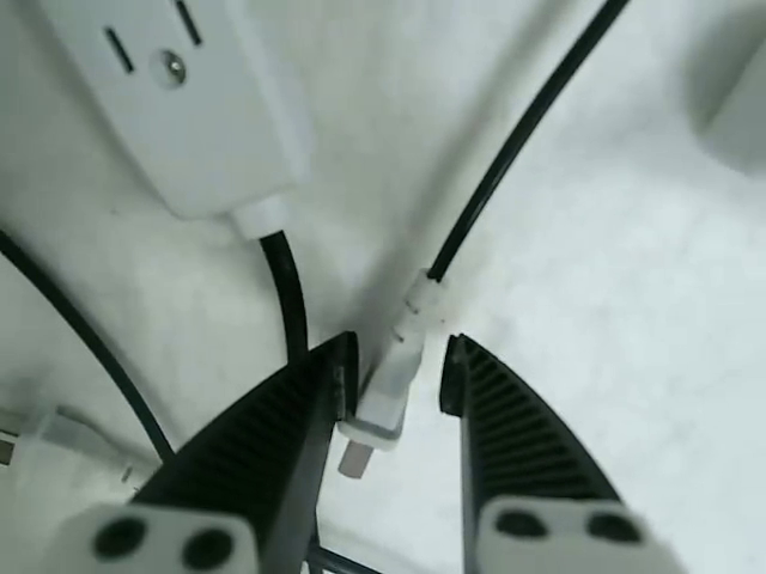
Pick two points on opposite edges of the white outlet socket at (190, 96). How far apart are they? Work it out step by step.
True span: about 3.0 cm
Endpoints: (118, 139), (270, 49)
Span in the image = sqrt((270 - 118)^2 + (139 - 49)^2) = 177 px
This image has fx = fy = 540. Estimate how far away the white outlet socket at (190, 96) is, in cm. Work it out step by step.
Depth = focal length * true span / span in the image = 540 * 3.0 / 177 = 9.2 cm
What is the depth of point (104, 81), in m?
0.087
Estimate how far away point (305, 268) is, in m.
0.124
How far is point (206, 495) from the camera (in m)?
0.084
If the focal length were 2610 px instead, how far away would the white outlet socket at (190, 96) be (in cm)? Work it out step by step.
Depth = focal length * true span / span in the image = 2610 * 3.0 / 177 = 44.2 cm
